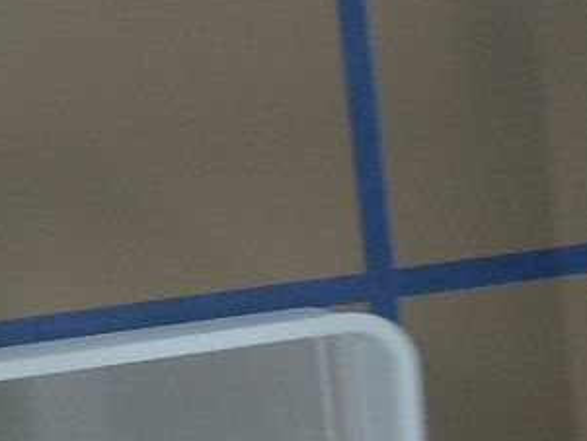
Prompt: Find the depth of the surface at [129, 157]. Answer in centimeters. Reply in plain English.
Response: In this image, the depth of the surface at [129, 157] is roughly 33.5 centimeters.

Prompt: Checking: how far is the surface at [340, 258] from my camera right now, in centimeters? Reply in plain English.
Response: The camera sees the surface at [340, 258] at a depth of 33.9 centimeters.

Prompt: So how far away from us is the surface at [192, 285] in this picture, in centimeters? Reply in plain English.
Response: The range from the camera to the surface at [192, 285] is 33.6 centimeters.

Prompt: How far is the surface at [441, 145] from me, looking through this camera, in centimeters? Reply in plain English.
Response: In camera coordinates, the surface at [441, 145] has a depth of 34.0 centimeters.

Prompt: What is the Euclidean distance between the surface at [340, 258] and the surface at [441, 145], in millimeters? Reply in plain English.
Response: The estimated distance from the surface at [441, 145] to the surface at [340, 258] is 56 millimeters.

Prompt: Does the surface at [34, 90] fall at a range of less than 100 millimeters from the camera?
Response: No.

